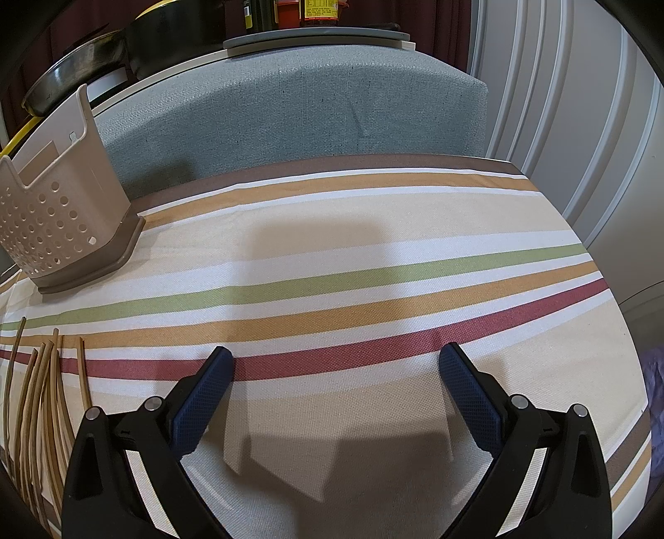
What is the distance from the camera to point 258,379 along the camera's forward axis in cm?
10.8

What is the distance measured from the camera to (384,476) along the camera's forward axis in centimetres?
8.2

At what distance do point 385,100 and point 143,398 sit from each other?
391mm

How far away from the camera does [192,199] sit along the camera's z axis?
19.4 cm

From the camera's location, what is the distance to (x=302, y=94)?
0.840ft

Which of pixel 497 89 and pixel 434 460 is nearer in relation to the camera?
pixel 434 460

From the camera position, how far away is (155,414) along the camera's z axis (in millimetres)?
58

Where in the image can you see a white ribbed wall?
(581, 104)

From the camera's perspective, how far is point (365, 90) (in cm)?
26.1

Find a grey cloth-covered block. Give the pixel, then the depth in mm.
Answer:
[291, 108], 269 mm

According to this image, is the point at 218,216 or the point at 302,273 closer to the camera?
the point at 302,273

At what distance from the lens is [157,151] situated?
264 mm

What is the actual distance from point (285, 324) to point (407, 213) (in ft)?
0.38

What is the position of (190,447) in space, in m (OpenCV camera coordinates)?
(-0.049, 0.057, 0.062)

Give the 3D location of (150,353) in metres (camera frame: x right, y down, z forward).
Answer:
(-0.105, 0.042, 0.112)

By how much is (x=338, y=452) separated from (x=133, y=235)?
8.75 inches

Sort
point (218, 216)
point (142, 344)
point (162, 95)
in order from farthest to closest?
point (162, 95)
point (218, 216)
point (142, 344)

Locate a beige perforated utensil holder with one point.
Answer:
(58,220)

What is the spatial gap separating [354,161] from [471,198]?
0.368 feet

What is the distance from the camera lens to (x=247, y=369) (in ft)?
0.36
